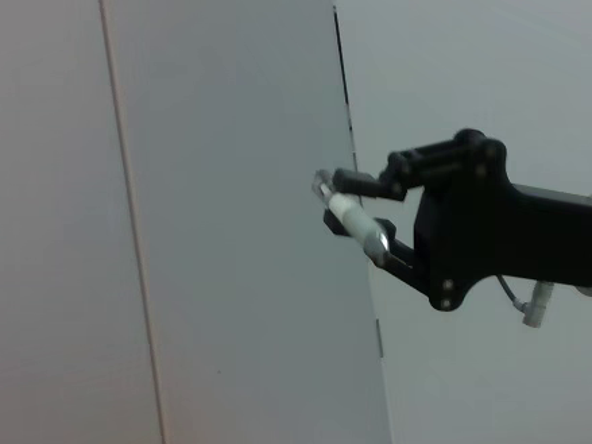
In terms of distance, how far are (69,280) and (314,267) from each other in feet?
1.10

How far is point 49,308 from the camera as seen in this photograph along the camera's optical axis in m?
0.49

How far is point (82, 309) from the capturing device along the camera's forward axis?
1.701ft

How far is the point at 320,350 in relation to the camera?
2.605ft

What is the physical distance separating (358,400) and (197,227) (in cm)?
31.7

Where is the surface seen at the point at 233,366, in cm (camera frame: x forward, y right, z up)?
(65.9, -5.0, -11.6)

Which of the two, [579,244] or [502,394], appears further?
[502,394]

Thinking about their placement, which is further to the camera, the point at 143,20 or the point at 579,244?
the point at 143,20

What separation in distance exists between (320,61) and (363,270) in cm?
23.3

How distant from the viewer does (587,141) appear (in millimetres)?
844

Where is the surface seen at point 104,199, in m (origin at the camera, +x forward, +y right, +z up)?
(0.550, -0.127, 0.015)

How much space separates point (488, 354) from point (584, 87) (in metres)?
0.30

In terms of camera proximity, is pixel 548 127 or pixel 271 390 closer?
pixel 271 390

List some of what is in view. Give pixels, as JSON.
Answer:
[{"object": "pen", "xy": [349, 220]}]

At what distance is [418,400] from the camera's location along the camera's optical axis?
0.92 metres

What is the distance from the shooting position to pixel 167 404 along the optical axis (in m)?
0.58

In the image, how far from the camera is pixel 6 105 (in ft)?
1.60

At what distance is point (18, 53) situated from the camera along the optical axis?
50.1 centimetres
